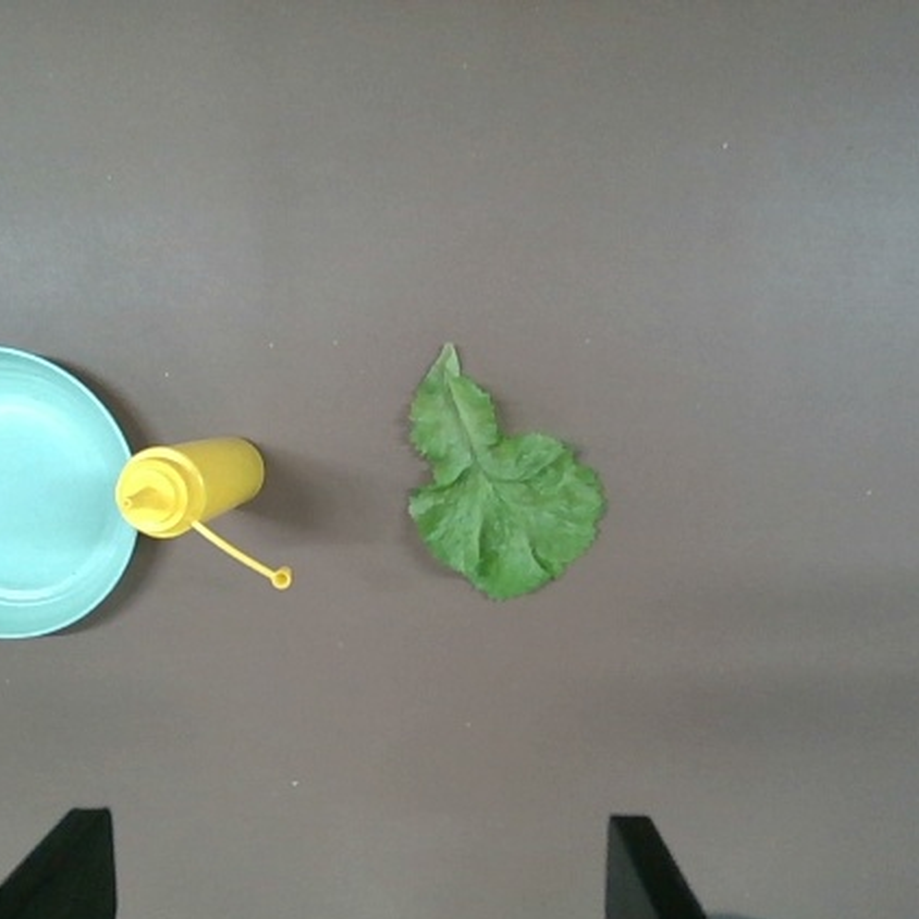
Would cropping away the right half of the photo leave the yellow squeeze bottle near column 190, row 484 in it?
yes

Seen through the front of a slide of this image, which side holds the yellow squeeze bottle near column 190, row 484, right or left?
left

From the camera's view, is it false that the green lettuce leaf is to the right of the gripper?
no

